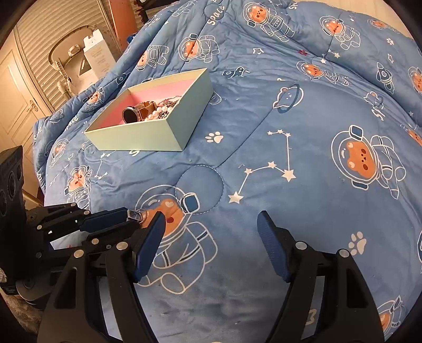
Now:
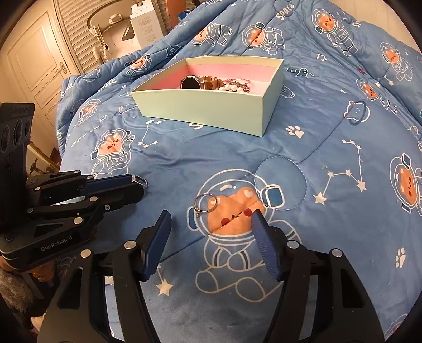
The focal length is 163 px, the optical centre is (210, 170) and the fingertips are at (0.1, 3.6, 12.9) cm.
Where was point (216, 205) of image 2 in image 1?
[146, 218]
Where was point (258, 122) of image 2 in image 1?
[173, 140]
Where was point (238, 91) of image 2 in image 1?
[167, 111]
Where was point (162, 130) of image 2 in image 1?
[111, 162]
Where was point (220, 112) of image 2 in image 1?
[145, 138]
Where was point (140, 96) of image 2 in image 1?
[90, 135]
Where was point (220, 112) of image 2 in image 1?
[145, 139]
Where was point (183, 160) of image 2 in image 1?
[123, 185]
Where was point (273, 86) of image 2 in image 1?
[187, 101]
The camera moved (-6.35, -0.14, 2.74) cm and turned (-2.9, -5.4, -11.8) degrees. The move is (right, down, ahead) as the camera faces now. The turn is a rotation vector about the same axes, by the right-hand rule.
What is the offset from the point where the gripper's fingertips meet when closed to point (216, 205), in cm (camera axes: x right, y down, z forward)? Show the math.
Same point in image 1: (146, 218)
Lens distortion: too large to triangulate
Depth by eye ≈ 13.0 cm
Right of the camera = (x - centre x) · depth / focal length = (216 - 210) · 13.0 / 163 = 0.5 cm
Down from the camera = (y - centre y) · depth / focal length = (205 - 170) · 13.0 / 163 = 2.8 cm
From the fingertips = (right, down, depth) - fingertips = (0.5, 2.8, 13.0) - (0.1, 3.6, 12.9) = (0.4, -0.8, 0.1) cm
Between the fingers? yes
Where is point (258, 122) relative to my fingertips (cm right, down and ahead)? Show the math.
Same point in image 1: (173, 140)
Lens distortion: too large to triangulate
Depth by eye ≈ 15.1 cm
Right of the camera ≈ 4.8 cm
Down from the camera ≈ -4.7 cm
From the fingertips = (right, down, depth) - fingertips = (4.8, -4.7, 15.1) - (0.1, 3.6, 12.9) = (4.7, -8.3, 2.2) cm
Between the fingers? no
